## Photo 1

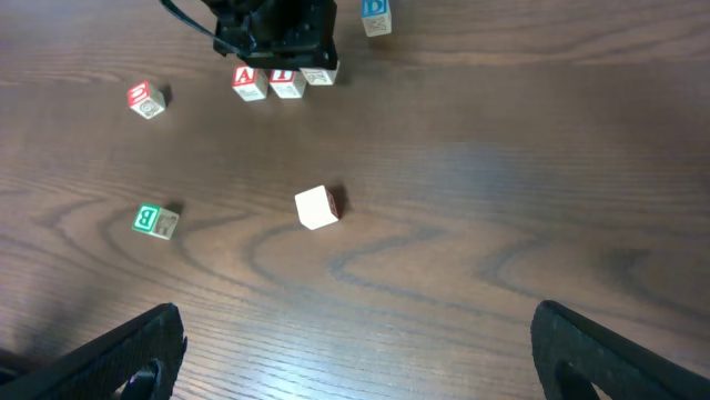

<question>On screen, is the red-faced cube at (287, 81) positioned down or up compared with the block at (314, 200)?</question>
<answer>up</answer>
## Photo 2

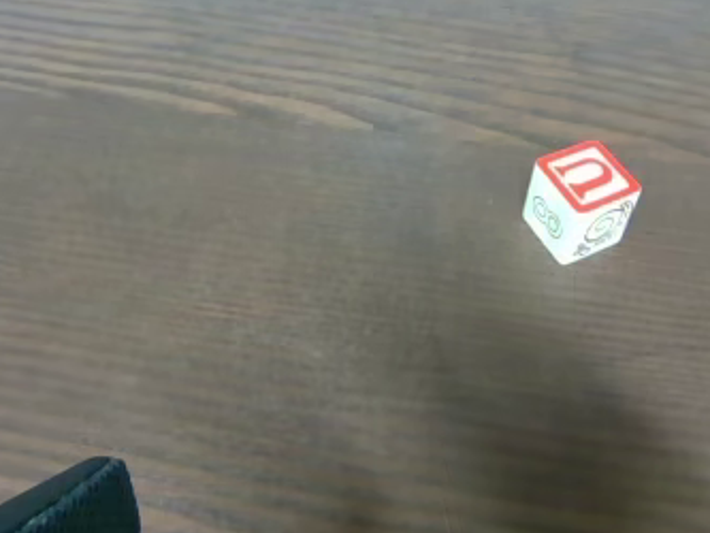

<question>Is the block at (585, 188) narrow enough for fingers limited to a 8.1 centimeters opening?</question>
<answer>Yes.</answer>
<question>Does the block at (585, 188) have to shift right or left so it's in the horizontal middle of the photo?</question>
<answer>left</answer>
